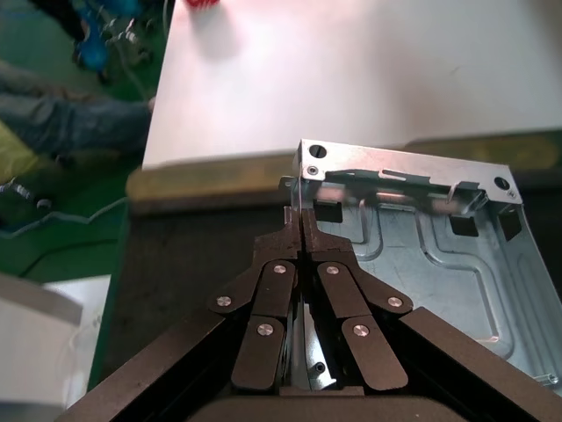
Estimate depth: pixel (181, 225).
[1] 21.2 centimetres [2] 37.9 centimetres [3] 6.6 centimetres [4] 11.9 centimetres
2
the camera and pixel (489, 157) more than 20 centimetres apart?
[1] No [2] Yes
2
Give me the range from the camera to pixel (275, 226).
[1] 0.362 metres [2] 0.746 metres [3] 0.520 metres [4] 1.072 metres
1
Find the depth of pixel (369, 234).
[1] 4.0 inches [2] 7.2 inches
2
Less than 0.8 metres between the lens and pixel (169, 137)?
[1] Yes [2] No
1
